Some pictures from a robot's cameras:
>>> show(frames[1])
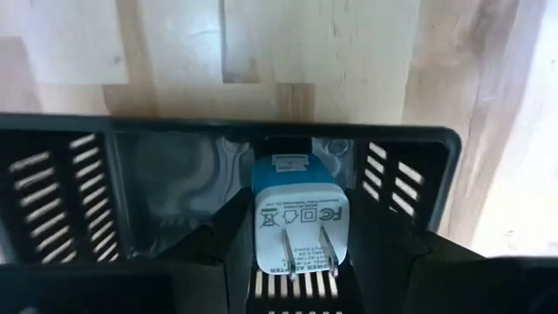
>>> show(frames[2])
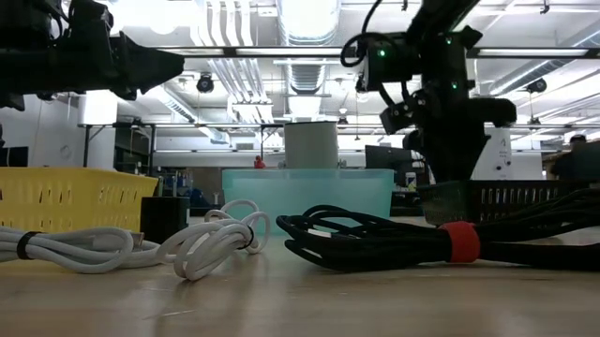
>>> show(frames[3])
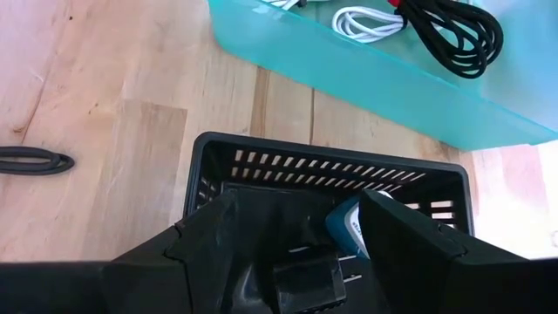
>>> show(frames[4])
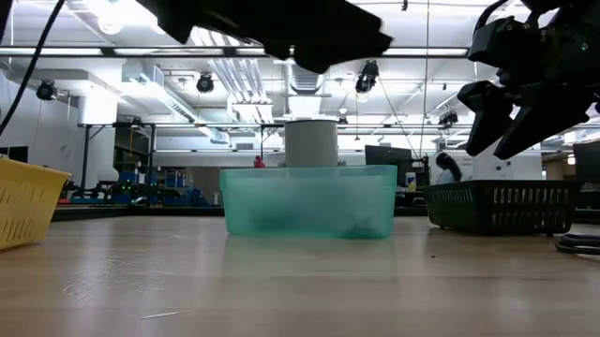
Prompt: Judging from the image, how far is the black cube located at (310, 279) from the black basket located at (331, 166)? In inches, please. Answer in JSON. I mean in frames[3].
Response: {"estimate_in": 2.4}

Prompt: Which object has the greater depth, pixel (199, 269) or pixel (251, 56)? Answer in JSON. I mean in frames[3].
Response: {"estimate": "pixel (251, 56)"}

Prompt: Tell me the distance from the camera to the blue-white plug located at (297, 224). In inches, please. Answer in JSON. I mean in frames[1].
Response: {"estimate_in": 3.8}

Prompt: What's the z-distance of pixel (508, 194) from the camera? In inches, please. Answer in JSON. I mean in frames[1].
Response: {"estimate_in": 6.3}

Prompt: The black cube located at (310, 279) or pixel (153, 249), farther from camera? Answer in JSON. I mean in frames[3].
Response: {"estimate": "black cube located at (310, 279)"}

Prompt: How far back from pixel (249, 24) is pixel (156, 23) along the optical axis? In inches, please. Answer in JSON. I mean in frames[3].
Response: {"estimate_in": 1.2}

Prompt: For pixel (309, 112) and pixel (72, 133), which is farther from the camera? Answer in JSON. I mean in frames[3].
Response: {"estimate": "pixel (309, 112)"}

